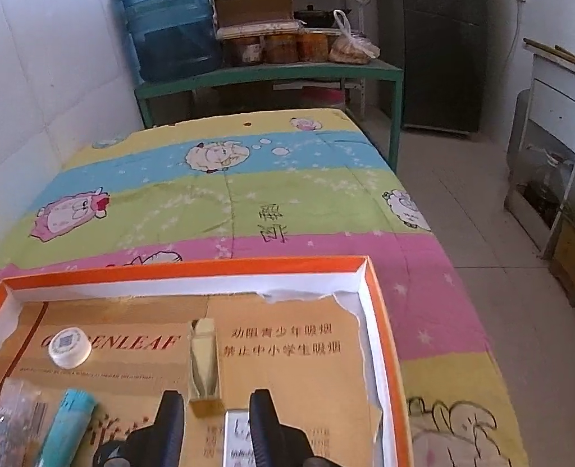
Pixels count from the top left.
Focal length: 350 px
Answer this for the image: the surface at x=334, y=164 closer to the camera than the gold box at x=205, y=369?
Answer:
no
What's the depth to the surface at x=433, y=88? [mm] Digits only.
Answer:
1815
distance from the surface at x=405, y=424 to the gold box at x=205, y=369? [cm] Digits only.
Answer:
10.9
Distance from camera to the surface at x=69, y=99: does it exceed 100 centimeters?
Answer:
no
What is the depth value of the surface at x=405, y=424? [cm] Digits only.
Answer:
13.7
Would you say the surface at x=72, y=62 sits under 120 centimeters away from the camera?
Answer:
yes
